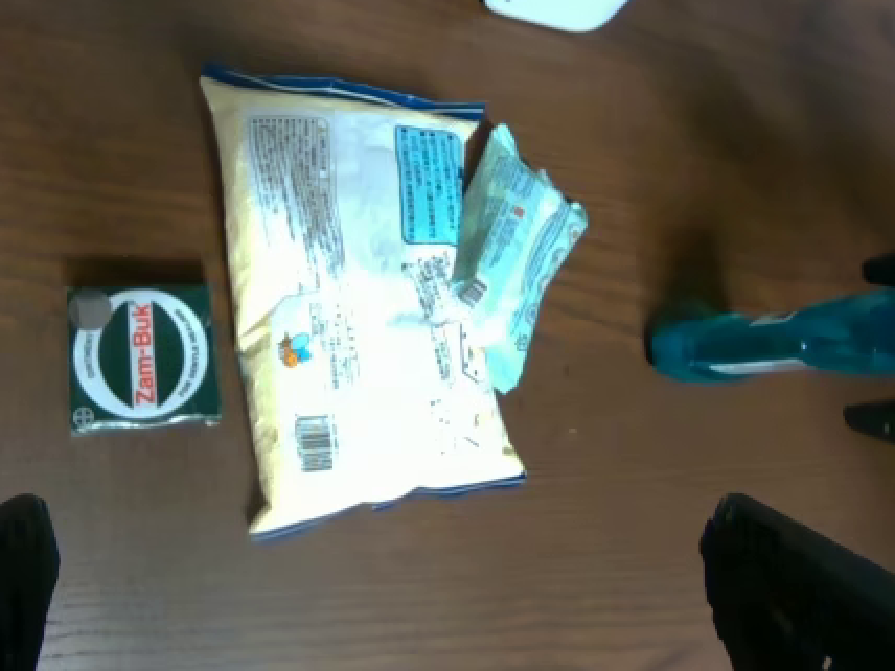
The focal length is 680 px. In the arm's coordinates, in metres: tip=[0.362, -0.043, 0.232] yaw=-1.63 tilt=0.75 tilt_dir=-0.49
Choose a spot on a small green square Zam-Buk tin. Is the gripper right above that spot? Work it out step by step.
Small green square Zam-Buk tin: pixel (143, 327)
Spot straight below the gripper: (183, 467)
Error right in the picture ≈ -0.024 m
Error up in the picture ≈ 0.061 m
Picture right, in the arm's axes = (cos(yaw), sin(yaw)) = (cos(-1.63), sin(-1.63)) = (-0.059, -0.998)
Picture up, in the arm's axes = (-sin(yaw), cos(yaw)) = (0.998, -0.059)
Move = error right × picture right + error up × picture up = -0.024 × (-0.059, -0.998) + 0.061 × (0.998, -0.059) = (0.062, 0.020) m
Target = tip + move = (0.362, -0.043) + (0.062, 0.020) = (0.424, -0.023) m
Length of the move = √(0.062² + 0.020²) = 0.065 m
Lined up (within 0.02 m)? 0.065 ≥ 0.02, so no
